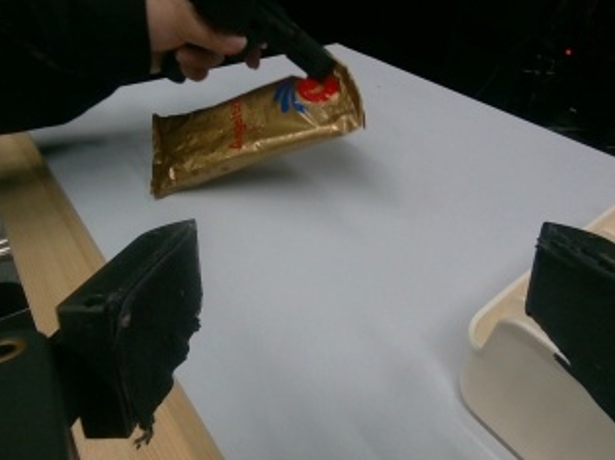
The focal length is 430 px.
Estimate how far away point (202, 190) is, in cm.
38.7
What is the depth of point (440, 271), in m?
0.318
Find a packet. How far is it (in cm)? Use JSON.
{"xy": [297, 112], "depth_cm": 36.9}
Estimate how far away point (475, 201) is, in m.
0.393
